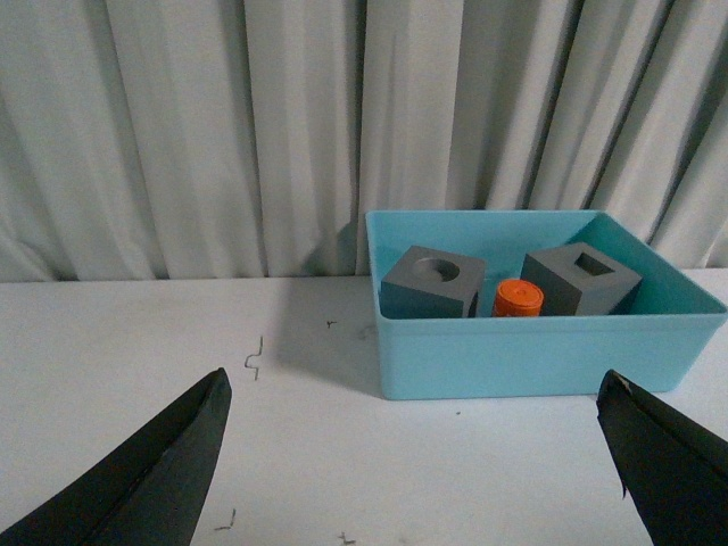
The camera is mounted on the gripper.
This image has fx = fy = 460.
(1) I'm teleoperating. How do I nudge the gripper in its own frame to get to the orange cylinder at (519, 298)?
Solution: Right 14.5 centimeters, then down 17.0 centimeters, then forward 30.0 centimeters.
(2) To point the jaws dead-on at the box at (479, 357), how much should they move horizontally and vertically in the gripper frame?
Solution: Right 9.5 centimeters, then down 19.3 centimeters.
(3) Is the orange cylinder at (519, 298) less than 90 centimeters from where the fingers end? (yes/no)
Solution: Yes.
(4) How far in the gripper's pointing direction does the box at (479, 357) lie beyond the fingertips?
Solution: 23.8 centimeters.
